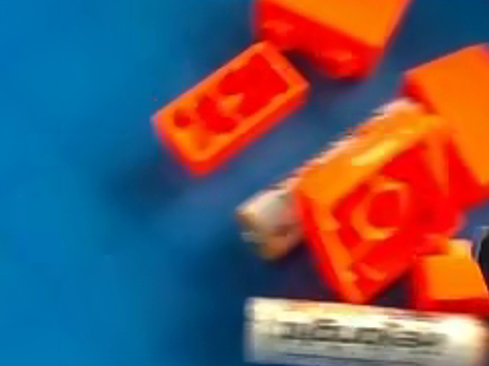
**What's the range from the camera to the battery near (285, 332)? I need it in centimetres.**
17.2

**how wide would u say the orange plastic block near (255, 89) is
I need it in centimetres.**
1.8

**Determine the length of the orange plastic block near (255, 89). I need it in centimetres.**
3.6

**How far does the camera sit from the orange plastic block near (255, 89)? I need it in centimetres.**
19.5

